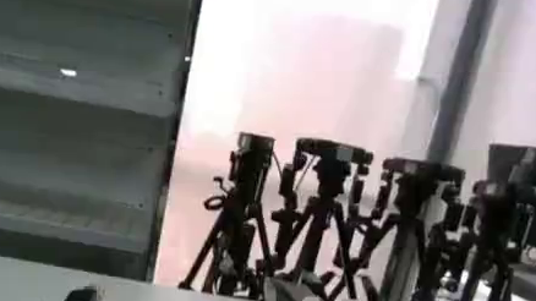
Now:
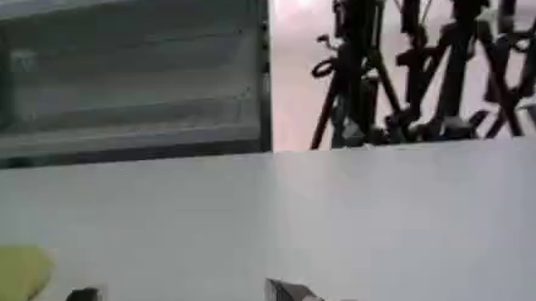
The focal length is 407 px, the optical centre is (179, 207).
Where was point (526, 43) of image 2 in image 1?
[366, 227]
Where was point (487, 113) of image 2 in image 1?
[334, 275]
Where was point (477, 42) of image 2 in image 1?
[333, 217]
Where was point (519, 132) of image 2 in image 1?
[354, 296]
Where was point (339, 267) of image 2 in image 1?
out of view
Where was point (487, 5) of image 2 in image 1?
[342, 191]
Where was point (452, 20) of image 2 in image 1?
[317, 194]
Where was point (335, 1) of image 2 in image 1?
[233, 153]
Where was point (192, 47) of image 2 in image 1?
[104, 150]
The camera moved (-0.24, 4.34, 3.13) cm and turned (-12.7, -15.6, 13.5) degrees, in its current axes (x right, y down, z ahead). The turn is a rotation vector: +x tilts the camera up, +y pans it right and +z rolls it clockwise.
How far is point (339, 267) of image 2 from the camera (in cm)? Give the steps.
Match in image 1: out of view, so can't triangulate
Depth ≈ 31.0 cm
